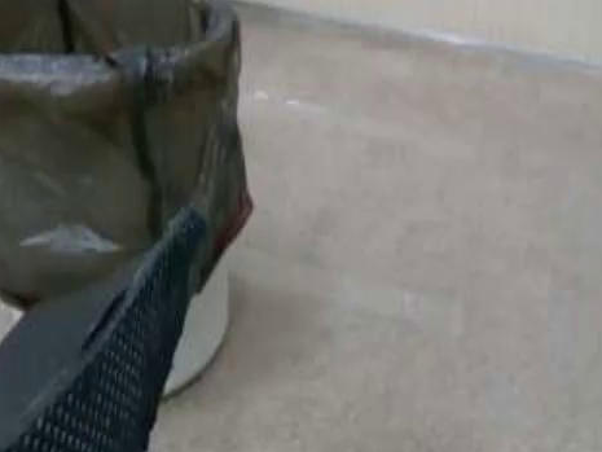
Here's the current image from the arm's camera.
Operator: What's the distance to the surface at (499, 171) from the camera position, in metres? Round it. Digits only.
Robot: 1.00
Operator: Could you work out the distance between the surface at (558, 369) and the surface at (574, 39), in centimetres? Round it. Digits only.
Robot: 92
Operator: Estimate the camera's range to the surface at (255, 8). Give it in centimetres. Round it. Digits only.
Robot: 165
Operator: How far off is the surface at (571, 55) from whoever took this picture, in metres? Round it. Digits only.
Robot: 1.39
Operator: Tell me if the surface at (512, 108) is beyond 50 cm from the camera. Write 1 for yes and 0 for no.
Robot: 1
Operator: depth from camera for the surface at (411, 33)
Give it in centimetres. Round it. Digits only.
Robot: 152
